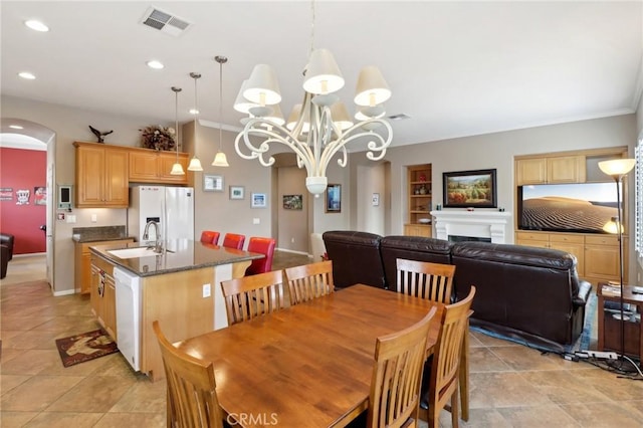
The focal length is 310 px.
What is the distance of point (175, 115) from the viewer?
5.22 meters

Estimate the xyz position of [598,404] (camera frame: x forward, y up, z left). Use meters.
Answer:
(2.15, -1.32, -1.92)

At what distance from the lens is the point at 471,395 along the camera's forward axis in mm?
2275

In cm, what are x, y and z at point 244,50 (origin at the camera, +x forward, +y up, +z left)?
(302, 159, 75)

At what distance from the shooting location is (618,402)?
85.6 inches

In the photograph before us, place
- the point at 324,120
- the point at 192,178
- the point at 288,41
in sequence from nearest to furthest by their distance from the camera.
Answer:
the point at 324,120, the point at 288,41, the point at 192,178

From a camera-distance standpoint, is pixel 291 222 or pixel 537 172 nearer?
pixel 537 172

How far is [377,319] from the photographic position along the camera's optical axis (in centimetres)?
180

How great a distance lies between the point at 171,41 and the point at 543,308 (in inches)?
166

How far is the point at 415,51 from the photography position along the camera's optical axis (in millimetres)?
3051

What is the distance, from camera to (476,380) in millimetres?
2469

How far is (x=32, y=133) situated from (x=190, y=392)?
626 centimetres

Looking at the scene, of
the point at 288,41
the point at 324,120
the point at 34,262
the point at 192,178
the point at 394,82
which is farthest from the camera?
the point at 34,262

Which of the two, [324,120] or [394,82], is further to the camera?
[394,82]

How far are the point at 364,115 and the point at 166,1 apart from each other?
174 centimetres

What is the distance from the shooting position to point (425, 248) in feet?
11.2

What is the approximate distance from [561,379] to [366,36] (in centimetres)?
327

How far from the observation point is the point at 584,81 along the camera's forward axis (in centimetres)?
378

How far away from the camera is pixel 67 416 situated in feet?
6.75

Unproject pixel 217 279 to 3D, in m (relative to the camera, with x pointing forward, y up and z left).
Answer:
(2.83, -0.60, 0.95)

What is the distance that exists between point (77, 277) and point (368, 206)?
265 inches

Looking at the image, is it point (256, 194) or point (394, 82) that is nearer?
point (394, 82)

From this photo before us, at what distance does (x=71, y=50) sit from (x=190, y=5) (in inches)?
63.4
